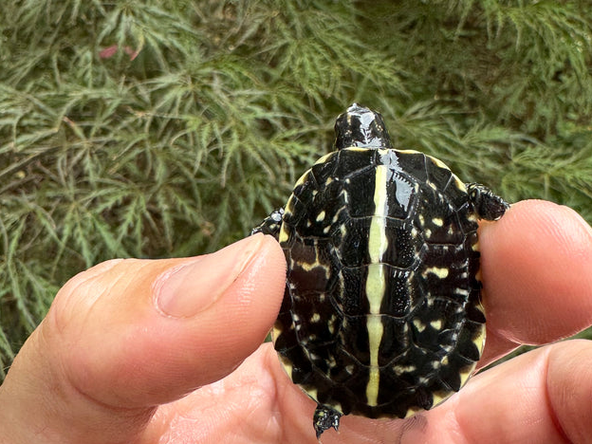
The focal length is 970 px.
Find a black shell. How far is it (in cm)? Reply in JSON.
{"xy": [379, 279], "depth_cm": 13.4}
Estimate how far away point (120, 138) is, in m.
0.147
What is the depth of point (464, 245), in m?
0.142
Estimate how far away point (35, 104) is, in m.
0.148
